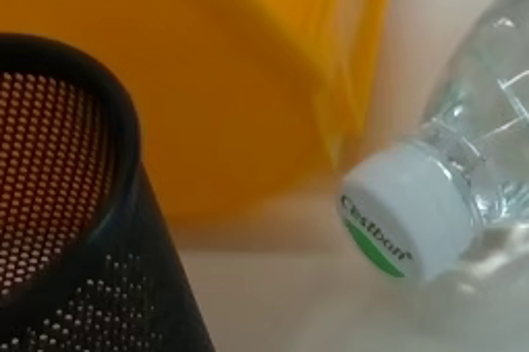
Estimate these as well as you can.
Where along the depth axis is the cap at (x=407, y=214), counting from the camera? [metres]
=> 0.281 metres or so.
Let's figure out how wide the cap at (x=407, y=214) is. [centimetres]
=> About 2.7 centimetres, judging by the image.
